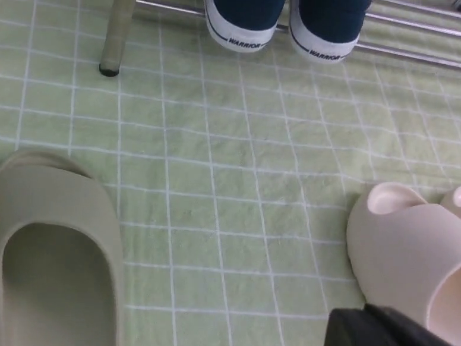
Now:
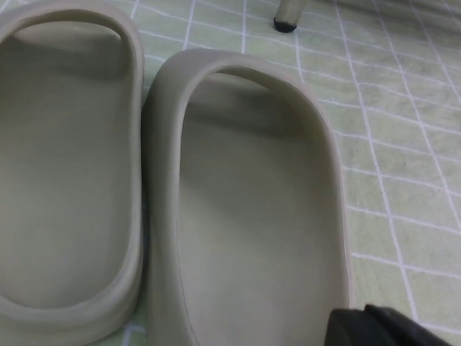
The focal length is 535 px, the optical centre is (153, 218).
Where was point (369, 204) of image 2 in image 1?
[157, 259]
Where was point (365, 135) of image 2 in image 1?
[163, 188]
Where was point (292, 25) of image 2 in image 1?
[115, 71]
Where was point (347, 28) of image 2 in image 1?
[166, 57]
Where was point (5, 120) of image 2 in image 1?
out of view
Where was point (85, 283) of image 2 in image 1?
out of view
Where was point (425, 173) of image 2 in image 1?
[204, 218]
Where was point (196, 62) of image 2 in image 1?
[5, 216]
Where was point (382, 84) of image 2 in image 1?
[186, 125]
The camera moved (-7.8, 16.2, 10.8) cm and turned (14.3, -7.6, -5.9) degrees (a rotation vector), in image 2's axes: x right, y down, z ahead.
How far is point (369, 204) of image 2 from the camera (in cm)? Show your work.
Match in image 1: (157, 259)
Lens distortion: small
Without the rotation = (157, 259) rotated by (-14.3, 7.6, 5.9) degrees = (219, 404)
Parallax in y = 404 - 204 = 200 px
Pixels from centre = 404 - 218 = 186 px
Depth = (focal length * move down - pixels from centre * move ahead) / parallax = (535 * 16.2 - 186 * 10.8) / 200 = (8667 - 2008.8) / 200 = 6658.2 / 200 = 33.3 cm
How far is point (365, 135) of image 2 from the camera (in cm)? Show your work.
Match in image 1: (163, 188)
Lens distortion: small
Without the rotation = (163, 188) rotated by (-14.3, 7.6, 5.9) degrees = (232, 328)
Parallax in y = 328 - 135 = 193 px
Pixels from centre = 328 - 218 = 110 px
Depth = (focal length * move down - pixels from centre * move ahead) / parallax = (535 * 16.2 - 110 * 10.8) / 193 = (8667 - 1188) / 193 = 7479 / 193 = 38.8 cm
